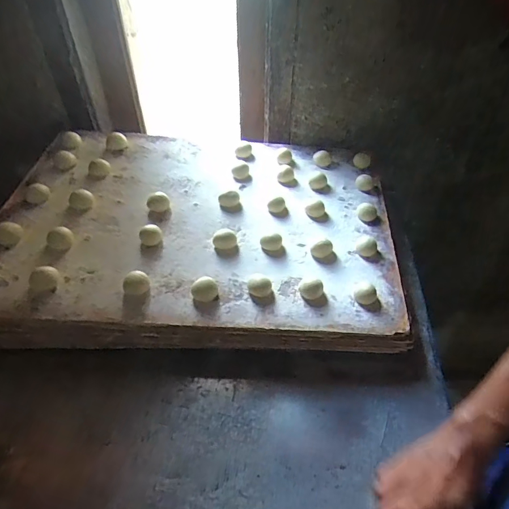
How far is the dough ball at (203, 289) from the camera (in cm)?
52.1
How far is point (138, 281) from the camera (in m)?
0.507
